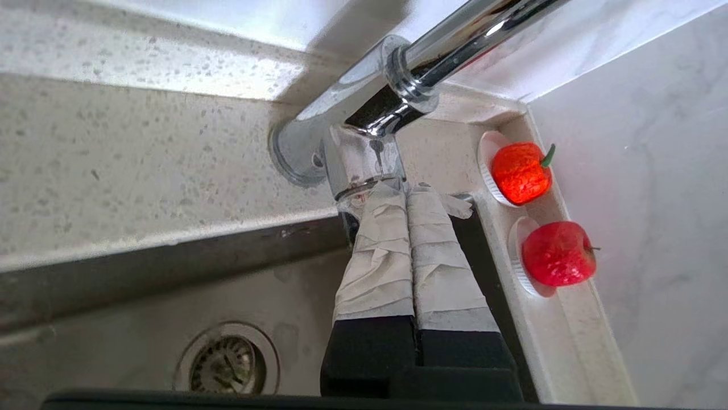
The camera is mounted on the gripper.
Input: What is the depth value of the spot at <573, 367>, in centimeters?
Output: 45.8cm
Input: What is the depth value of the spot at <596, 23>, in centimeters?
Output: 33.8cm
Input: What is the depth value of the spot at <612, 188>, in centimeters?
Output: 45.6cm
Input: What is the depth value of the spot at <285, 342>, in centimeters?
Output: 44.6cm
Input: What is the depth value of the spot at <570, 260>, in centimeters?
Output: 41.4cm
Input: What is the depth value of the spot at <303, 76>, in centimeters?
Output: 24.7cm
